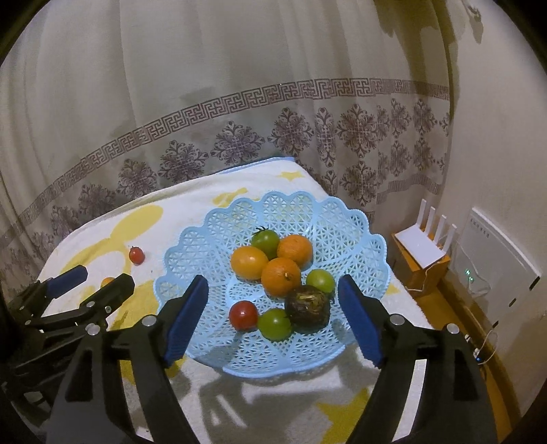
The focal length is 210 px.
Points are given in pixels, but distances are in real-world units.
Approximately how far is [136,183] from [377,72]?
30.96 inches

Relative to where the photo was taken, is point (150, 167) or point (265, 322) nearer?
point (265, 322)

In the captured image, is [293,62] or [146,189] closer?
[293,62]

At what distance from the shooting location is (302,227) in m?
0.259

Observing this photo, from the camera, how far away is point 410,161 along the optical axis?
26.84 inches

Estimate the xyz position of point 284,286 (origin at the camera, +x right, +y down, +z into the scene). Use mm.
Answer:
(11, 57, 185)

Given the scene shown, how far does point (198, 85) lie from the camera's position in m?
0.411

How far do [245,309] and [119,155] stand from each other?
0.550 meters

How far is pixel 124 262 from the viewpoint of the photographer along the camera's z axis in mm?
303

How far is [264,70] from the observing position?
42.1 centimetres

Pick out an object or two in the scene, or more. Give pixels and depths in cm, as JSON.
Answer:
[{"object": "blue basket", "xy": [219, 232], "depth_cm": 25.7}, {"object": "dark fruit", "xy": [307, 308], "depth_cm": 15.4}]

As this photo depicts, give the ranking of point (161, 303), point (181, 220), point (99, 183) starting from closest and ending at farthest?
point (161, 303)
point (181, 220)
point (99, 183)

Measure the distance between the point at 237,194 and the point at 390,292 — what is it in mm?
285

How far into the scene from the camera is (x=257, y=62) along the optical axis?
406mm

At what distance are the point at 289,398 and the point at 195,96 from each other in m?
0.581

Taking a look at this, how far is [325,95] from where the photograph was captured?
39.9 cm

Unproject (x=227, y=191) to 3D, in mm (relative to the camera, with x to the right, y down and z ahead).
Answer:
(-83, -60, 386)

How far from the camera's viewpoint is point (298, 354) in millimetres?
131
